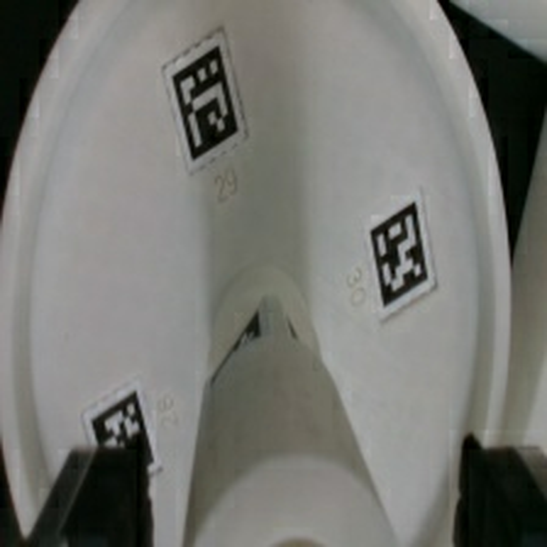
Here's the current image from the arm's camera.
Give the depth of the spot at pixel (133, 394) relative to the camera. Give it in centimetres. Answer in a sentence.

Measured from the camera, the spot at pixel (133, 394) is 16.7 centimeters away.

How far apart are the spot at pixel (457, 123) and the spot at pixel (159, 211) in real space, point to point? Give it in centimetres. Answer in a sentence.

A string stretched from the spot at pixel (457, 123) to the spot at pixel (159, 211) would measure 12.6 centimeters.

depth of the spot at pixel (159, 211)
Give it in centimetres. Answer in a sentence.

Looking through the camera, the spot at pixel (159, 211) is about 16.0 centimeters away.

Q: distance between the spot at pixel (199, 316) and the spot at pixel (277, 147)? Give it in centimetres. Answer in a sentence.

The Euclidean distance from the spot at pixel (199, 316) to the spot at pixel (277, 147) measures 5.3 centimeters.

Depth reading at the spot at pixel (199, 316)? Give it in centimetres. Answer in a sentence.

Along the camera's viewing axis, the spot at pixel (199, 316) is 16.6 centimeters out.

